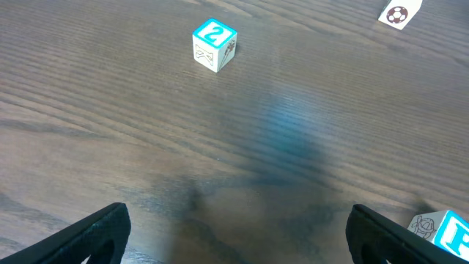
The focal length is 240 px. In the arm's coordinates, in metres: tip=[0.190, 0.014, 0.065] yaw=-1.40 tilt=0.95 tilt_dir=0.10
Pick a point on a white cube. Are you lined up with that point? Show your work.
White cube: at (214, 37)
Going straight down, the gripper lands at: (222, 234)
Offset right in the picture: about -0.015 m
Offset up in the picture: about 0.155 m
Picture right, in the arm's axes = (cos(yaw), sin(yaw)) = (cos(-1.40), sin(-1.40)) = (0.170, -0.985)
Picture up, in the arm's axes = (-sin(yaw), cos(yaw)) = (0.985, 0.170)
Move = offset right * picture right + offset up * picture up = -0.015 * (0.170, -0.985) + 0.155 * (0.985, 0.170) = (0.150, 0.041) m
Target = tip + move = (0.190, 0.014) + (0.150, 0.041) = (0.340, 0.055) m
Length of the move = sqrt(0.150^2 + 0.041^2) = 0.156 m
Lined up (within 0.02 m)? 0.156 >= 0.02, so no
